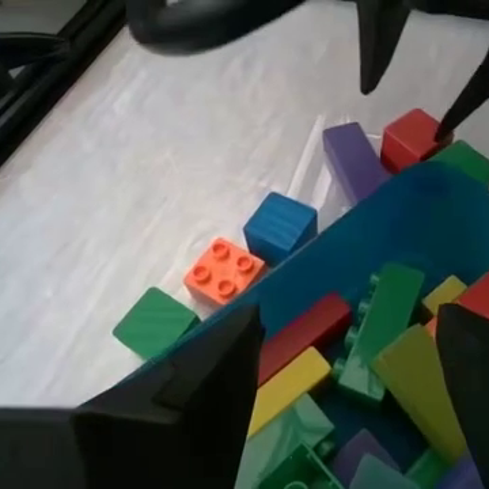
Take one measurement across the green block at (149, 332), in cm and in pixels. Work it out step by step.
Physical size ≈ 3.0 cm
Endpoints: (133, 351), (177, 301)
Size in the image = sqrt((177 - 133)^2 + (351 - 301)^2) = 67 px
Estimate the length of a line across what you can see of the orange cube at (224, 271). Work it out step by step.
Physical size ≈ 3.4 cm
Endpoints: (202, 299), (244, 249)
Size in the image = sqrt((244 - 202)^2 + (299 - 249)^2) = 65 px
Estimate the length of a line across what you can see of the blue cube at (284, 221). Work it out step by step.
Physical size ≈ 3.6 cm
Endpoints: (259, 255), (300, 202)
Size in the image = sqrt((300 - 259)^2 + (255 - 202)^2) = 67 px
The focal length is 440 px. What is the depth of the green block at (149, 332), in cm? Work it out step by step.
Distance from the camera = focal length * physical size / size in the image = 440 * 3.0 / 67 = 19.7 cm
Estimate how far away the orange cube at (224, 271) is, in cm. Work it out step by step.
Distance from the camera = focal length * physical size / size in the image = 440 * 3.4 / 65 = 23.0 cm
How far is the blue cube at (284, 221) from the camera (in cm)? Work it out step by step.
Distance from the camera = focal length * physical size / size in the image = 440 * 3.6 / 67 = 23.6 cm
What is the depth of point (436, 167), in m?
0.20
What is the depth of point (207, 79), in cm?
34.6
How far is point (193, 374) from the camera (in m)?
0.07
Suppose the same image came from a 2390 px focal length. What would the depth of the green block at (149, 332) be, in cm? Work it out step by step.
Distance from the camera = focal length * physical size / size in the image = 2390 * 3.0 / 67 = 107.0 cm
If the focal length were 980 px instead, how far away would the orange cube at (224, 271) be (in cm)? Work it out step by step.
Distance from the camera = focal length * physical size / size in the image = 980 * 3.4 / 65 = 51.3 cm
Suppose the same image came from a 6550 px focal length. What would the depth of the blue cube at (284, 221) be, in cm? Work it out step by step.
Distance from the camera = focal length * physical size / size in the image = 6550 * 3.6 / 67 = 351.9 cm
